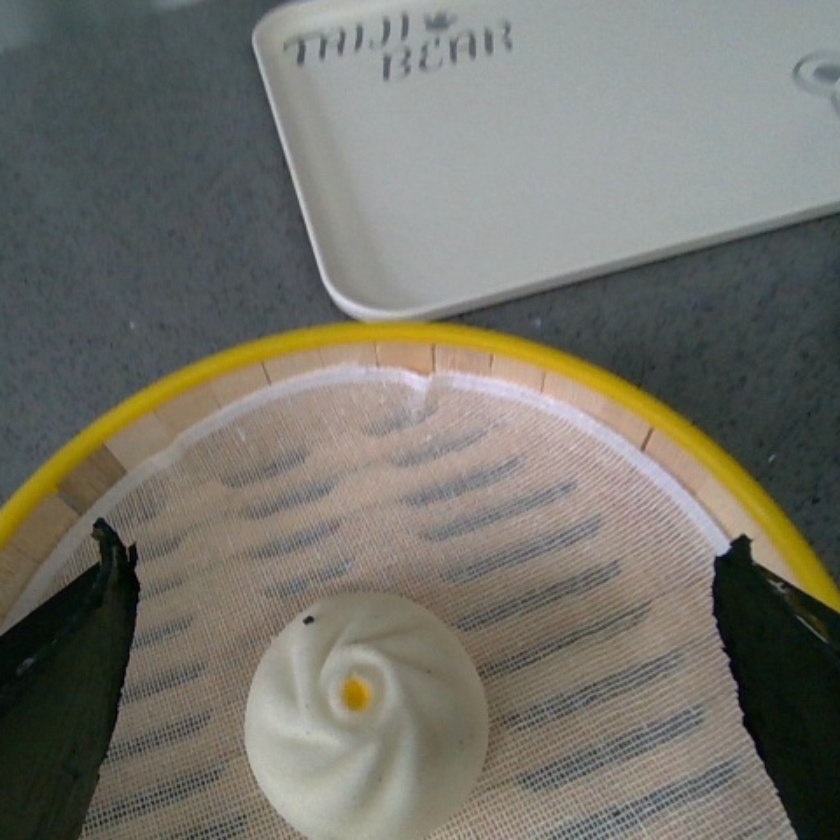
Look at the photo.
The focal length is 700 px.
- Compared with panning right, does panning the camera left carry less or more chance of the cream tray at [618, 158] blocking the middle of the view?
- Less.
- Scanning sideways across the image, starting from which edge, left or right, would the yellow-rimmed wooden steamer basket at [60, 508] turn up later?
- Right.
